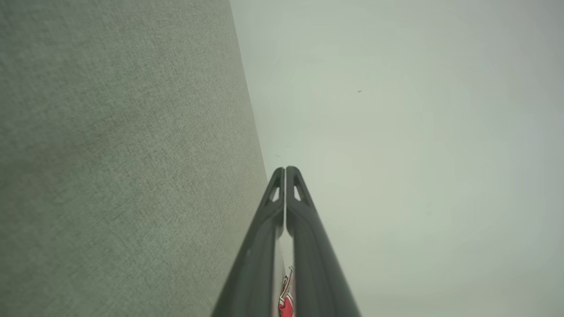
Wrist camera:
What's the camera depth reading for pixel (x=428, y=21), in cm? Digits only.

40.8

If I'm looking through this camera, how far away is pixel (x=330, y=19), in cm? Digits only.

42.3

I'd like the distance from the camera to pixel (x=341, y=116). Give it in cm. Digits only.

50.9

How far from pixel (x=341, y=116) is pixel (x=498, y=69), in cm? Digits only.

32.7

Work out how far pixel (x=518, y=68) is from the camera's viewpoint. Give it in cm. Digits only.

40.7

